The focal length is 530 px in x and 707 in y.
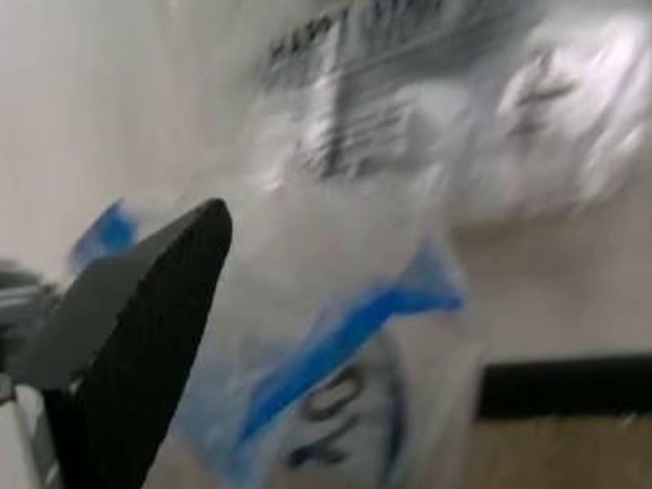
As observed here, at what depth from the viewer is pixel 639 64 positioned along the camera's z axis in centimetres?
28.3

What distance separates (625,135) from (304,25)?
23.1 centimetres

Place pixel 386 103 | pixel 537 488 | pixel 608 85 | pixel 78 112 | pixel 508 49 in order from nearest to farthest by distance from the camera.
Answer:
pixel 608 85 → pixel 508 49 → pixel 386 103 → pixel 537 488 → pixel 78 112

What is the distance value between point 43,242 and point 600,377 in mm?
700

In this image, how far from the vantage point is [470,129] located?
1.199 feet

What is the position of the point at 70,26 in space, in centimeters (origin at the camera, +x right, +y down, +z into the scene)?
(-25.8, -16.8, 56.6)

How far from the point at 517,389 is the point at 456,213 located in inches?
7.43

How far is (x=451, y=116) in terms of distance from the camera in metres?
0.370

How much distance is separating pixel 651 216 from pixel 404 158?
7.66 inches

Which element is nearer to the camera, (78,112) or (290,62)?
(290,62)

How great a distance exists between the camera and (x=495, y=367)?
50.3 centimetres

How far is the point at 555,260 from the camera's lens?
0.429 metres

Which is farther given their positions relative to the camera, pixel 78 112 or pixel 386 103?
pixel 78 112

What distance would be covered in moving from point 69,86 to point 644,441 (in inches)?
24.98

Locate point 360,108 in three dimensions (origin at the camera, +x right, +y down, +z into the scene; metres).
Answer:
(0.027, -0.077, 0.394)

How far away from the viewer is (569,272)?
42.7 cm

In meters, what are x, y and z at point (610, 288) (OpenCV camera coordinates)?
(0.238, 0.028, 0.416)

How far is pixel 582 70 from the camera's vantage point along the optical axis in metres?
0.307

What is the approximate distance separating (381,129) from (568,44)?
0.458 ft

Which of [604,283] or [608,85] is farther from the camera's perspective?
[604,283]

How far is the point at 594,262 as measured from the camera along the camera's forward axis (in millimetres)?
413

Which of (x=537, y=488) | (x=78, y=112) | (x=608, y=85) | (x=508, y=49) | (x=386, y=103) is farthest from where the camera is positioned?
(x=78, y=112)

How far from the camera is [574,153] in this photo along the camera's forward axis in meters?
0.318
